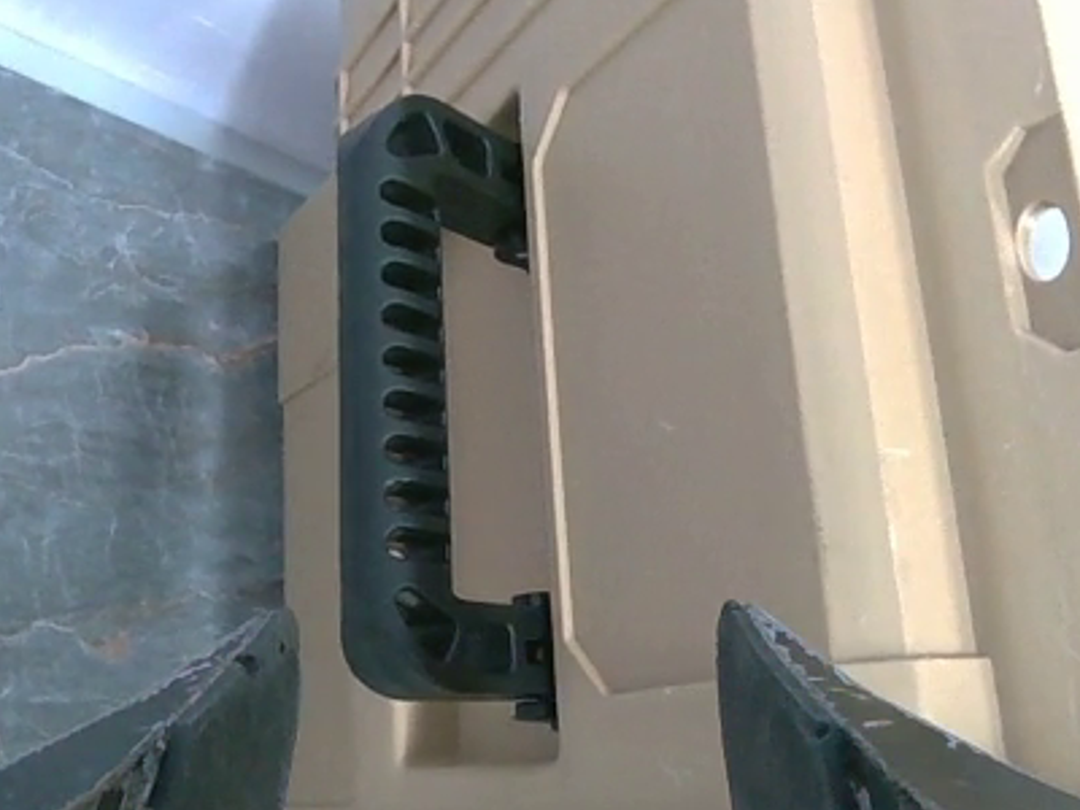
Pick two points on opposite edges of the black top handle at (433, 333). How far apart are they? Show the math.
Real size ≈ 13.7 cm
Edges: (424, 97), (448, 696)
Size in pixels = √((448 − 424)² + (696 − 97)²) = 599 px
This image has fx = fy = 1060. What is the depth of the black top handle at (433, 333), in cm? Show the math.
Distance = focal length × real size / size in pixels = 1060 × 13.7 / 599 = 24.2 cm
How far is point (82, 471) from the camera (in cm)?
48.3
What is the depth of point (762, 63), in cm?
20.0
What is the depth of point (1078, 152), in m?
0.184
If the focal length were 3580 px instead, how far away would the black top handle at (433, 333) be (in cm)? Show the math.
Distance = focal length × real size / size in pixels = 3580 × 13.7 / 599 = 81.9 cm
